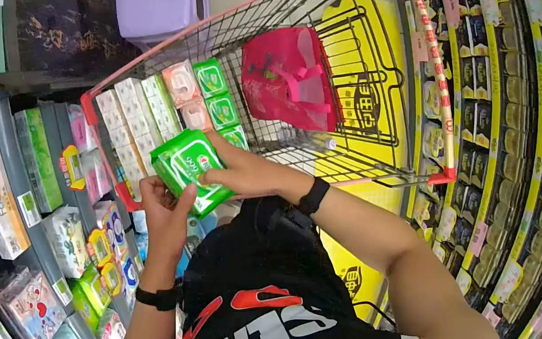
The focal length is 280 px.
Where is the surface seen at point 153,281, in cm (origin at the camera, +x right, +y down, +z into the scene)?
(-16.6, 16.4, 34.9)

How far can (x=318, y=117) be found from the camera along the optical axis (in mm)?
748

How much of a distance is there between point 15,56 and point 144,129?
38.2cm

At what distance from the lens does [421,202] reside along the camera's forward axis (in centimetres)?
126.1

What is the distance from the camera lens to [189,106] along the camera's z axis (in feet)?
2.658

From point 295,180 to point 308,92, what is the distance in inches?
17.22

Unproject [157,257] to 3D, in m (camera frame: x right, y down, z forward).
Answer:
(-0.158, 0.127, 0.354)

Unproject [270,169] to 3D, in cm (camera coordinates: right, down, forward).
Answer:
(-0.1, 0.1, 38.3)

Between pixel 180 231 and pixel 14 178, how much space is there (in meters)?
0.423

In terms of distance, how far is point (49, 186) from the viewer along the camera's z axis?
594 mm

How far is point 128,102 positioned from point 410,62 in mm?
1287

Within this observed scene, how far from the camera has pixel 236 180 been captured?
368 mm

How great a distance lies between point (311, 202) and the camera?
0.379 metres

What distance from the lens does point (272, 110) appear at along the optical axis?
2.642 feet

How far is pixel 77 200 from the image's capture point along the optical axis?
669 millimetres

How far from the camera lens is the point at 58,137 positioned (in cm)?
61.2
